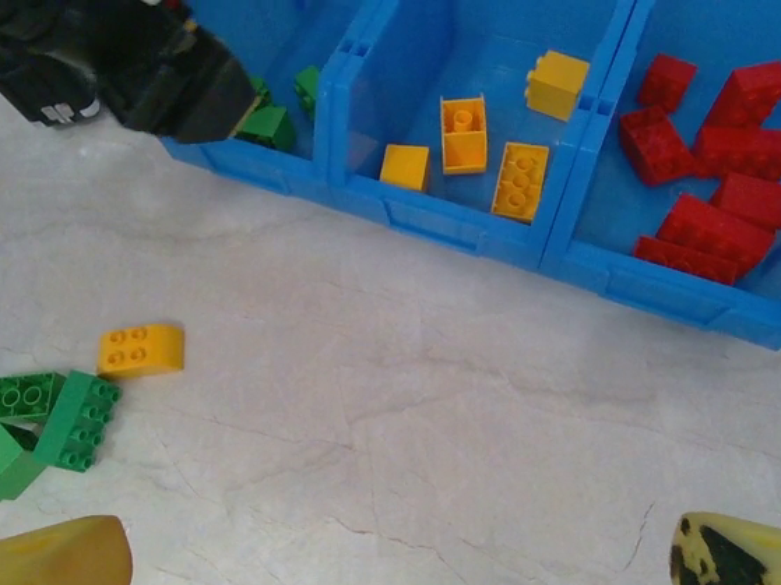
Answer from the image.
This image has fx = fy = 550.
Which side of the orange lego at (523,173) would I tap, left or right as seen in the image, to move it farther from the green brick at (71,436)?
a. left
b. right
a. left
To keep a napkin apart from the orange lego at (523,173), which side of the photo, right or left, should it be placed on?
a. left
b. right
a. left
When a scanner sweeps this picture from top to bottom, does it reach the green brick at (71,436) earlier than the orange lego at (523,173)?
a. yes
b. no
b. no
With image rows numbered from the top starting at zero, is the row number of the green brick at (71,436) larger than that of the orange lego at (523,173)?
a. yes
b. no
a. yes
